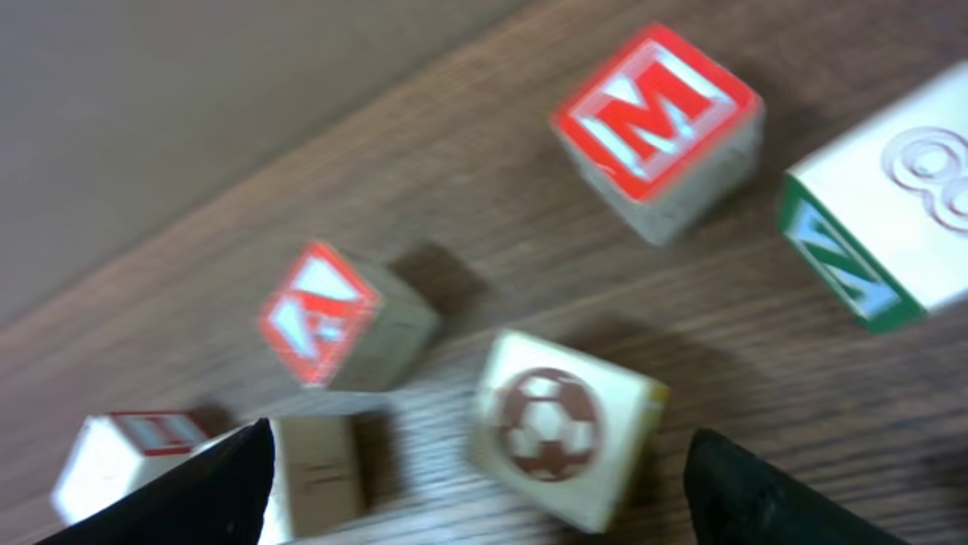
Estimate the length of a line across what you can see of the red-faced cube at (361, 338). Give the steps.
Physical size ≈ 4.1 cm
Edge pixels: (285, 283), (405, 370)
Size in the image = √((405 - 285)² + (370 - 283)²) = 148 px
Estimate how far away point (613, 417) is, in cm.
8.8
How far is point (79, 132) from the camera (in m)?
0.17
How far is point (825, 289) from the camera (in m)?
0.10
